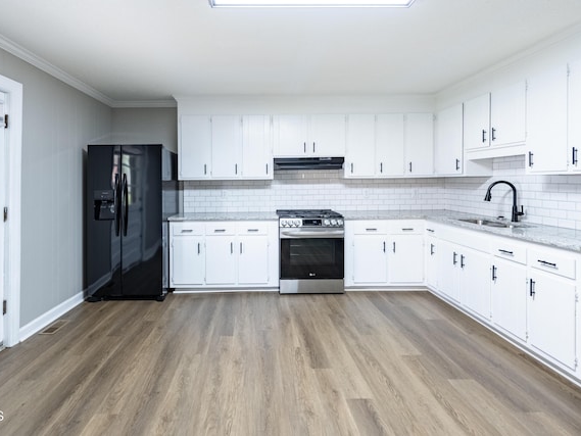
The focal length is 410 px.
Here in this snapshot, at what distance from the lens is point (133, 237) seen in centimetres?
469

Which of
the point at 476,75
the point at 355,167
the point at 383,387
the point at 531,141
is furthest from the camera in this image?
the point at 355,167

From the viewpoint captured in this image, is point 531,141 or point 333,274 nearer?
point 531,141

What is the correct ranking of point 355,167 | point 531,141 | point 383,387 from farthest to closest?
point 355,167, point 531,141, point 383,387

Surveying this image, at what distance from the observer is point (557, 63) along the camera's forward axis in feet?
10.5

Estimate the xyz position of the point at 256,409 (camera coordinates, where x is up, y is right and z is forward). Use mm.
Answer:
(-1094, -191, 2355)

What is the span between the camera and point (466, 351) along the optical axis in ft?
10.4

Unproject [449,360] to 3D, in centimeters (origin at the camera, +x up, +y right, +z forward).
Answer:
(-105, 117, 300)

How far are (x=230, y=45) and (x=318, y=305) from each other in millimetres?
2737

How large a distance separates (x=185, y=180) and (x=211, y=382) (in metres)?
3.26

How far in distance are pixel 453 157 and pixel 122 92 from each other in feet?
13.4

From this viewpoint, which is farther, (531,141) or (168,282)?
(168,282)

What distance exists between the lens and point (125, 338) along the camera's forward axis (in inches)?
139

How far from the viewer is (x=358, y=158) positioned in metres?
5.34

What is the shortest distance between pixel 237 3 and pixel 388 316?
10.0ft

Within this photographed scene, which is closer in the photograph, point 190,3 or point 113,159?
point 190,3

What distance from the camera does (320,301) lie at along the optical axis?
4667 mm

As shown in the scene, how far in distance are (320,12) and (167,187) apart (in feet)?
9.70

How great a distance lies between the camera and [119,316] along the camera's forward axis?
417cm

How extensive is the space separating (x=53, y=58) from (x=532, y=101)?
4209 millimetres

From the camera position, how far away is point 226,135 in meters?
5.28

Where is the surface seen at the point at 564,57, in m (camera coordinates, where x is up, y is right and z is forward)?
(1.23, 2.10, 3.14)

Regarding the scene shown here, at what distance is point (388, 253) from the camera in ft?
16.5
